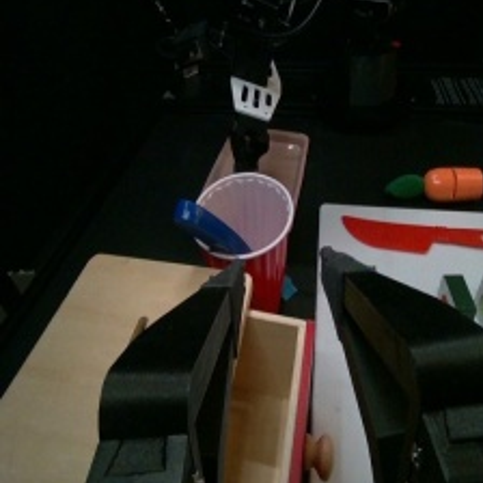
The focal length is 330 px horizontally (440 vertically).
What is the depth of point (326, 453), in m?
0.219
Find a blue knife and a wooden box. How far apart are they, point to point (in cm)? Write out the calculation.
Blue knife: at (195, 223), depth ≈ 23.6 cm
Wooden box: at (78, 367), depth ≈ 21.3 cm
Offset in the image plane ≈ 9.9 cm
Depth offset = 23.6 - 21.3 = 2.3 cm
Distance = √(offset in the image plane² + depth offset²) = √(9.9² + 2.3²) = 10.2 cm
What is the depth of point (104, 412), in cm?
6.9
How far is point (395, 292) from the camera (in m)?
0.098
